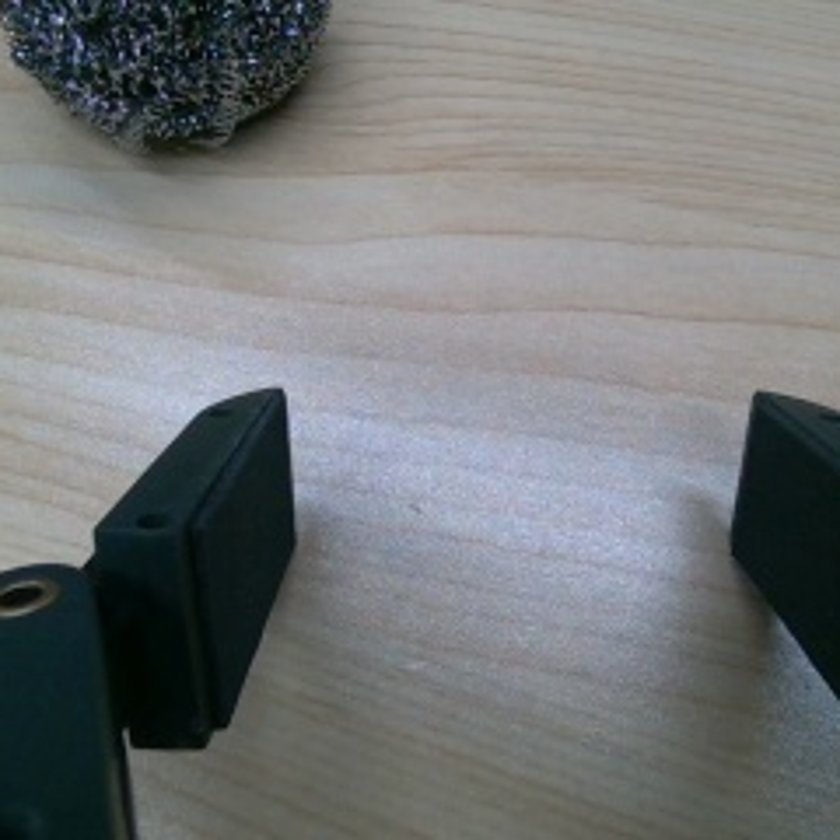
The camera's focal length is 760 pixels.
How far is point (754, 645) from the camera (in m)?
0.10
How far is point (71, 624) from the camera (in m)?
0.06
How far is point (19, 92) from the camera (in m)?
0.15
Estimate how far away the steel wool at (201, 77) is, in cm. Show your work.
True span: about 4.4 cm
Edge pixels: (36, 77), (302, 77)
Apparent span = 302 - 36 = 266 px
Distance = focal length * true span / apparent span = 760 * 4.4 / 266 = 12.6 cm
